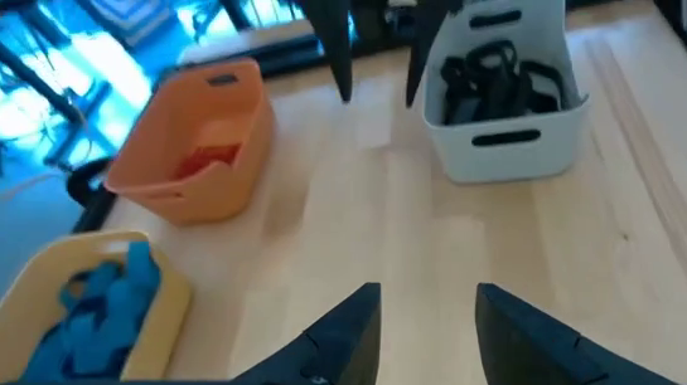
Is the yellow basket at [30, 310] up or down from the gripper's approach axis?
The gripper should go down.

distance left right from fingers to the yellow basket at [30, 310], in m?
Close to 0.353m to the left.

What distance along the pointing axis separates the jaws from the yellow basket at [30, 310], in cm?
23.4cm in the pointing direction.

